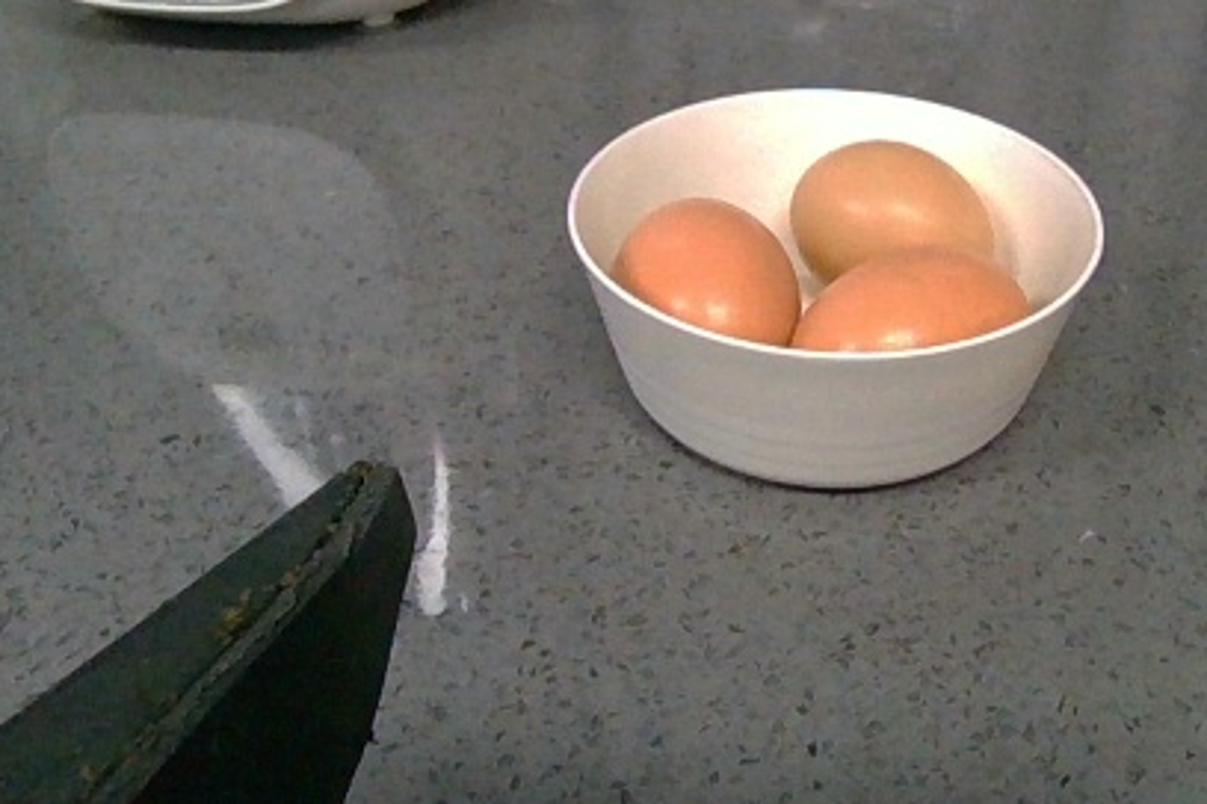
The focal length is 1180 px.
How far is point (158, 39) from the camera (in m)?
0.466
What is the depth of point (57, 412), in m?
0.272
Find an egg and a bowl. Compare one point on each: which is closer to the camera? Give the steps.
Egg: at (699, 258), depth ~ 25.7 cm
Bowl: at (785, 415), depth ~ 23.2 cm
Compare the depths: 23.2 < 25.7
Closer to the camera: bowl
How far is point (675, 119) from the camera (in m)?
0.302
